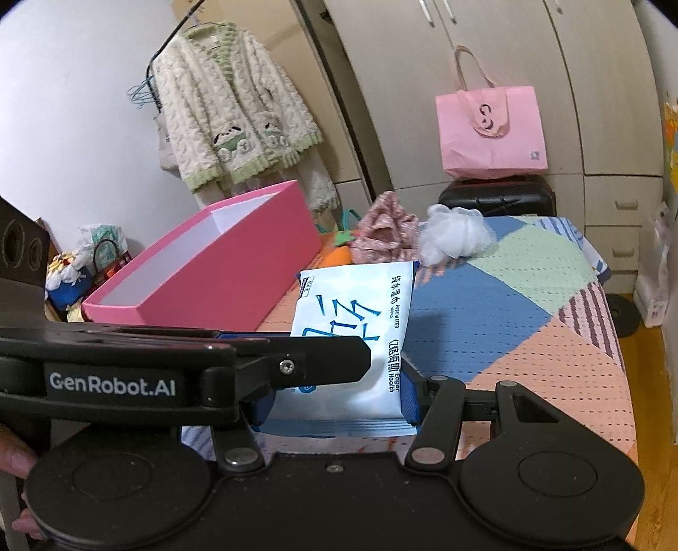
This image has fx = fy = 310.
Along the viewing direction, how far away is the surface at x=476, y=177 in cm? Roughly 82.8 centimetres.
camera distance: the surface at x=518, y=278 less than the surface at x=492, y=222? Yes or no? yes
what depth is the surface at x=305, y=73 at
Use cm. 104.9 centimetres from the camera.
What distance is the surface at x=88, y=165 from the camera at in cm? Roughly 104.0 centimetres from the viewpoint.
